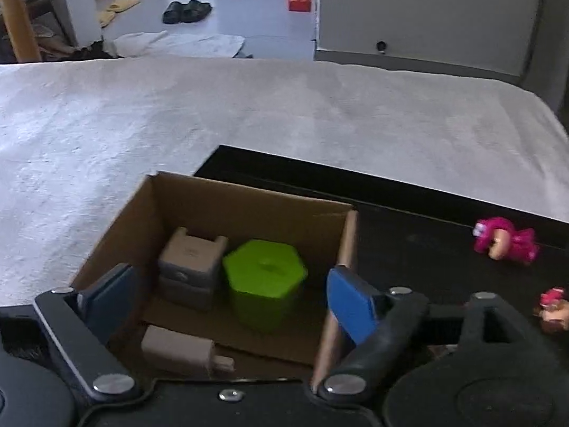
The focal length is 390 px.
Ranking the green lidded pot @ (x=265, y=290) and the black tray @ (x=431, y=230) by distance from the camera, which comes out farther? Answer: The black tray.
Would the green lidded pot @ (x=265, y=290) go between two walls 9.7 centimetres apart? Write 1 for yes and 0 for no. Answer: 1
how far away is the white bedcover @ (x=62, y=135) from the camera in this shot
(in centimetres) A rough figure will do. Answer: Roughly 51 centimetres.
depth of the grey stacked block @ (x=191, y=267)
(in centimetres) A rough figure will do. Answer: Roughly 26 centimetres.
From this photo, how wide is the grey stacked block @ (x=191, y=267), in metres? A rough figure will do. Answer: Roughly 0.04 metres.
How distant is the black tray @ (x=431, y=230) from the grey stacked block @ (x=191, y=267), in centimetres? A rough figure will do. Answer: Roughly 23 centimetres.
